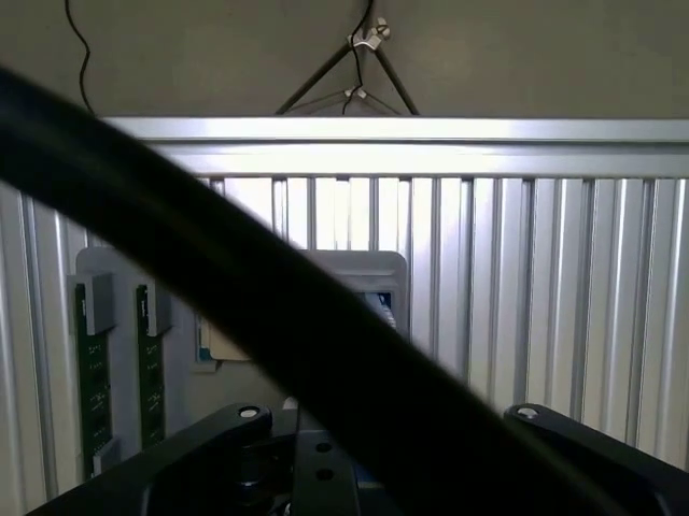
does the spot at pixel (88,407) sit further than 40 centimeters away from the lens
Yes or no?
no

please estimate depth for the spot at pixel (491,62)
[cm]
about 109.3 centimeters

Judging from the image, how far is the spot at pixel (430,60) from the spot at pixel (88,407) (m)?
about 1.099 meters

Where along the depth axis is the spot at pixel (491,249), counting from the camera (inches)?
about 11.0 inches

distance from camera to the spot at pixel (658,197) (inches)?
about 11.0 inches

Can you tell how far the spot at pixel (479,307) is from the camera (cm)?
about 28.2 centimeters

